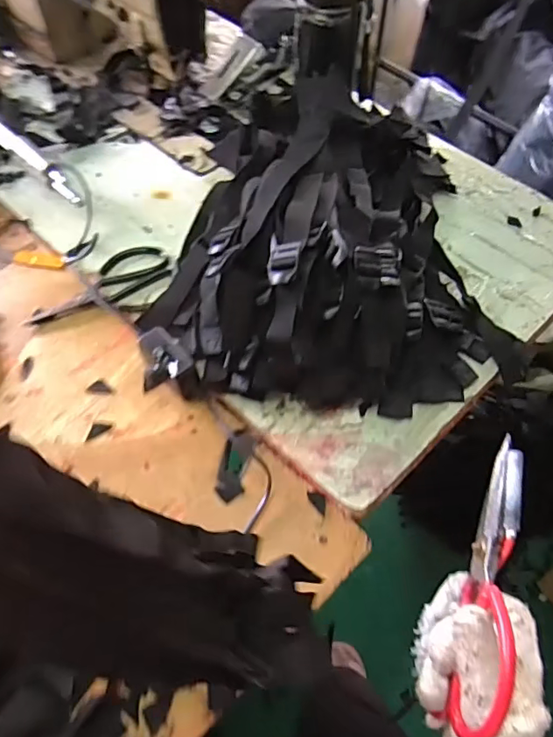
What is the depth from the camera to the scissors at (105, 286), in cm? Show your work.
Edges: (39, 326), (147, 246)
True span across the line of sight ≈ 16.1 cm
Span in pixels = √((147 − 39)² + (326 − 246)²) = 134 px
Focal length ≈ 530 px
Distance from the camera = focal length × true span ÷ span in pixels = 530 × 16.1 ÷ 134 = 63.7 cm
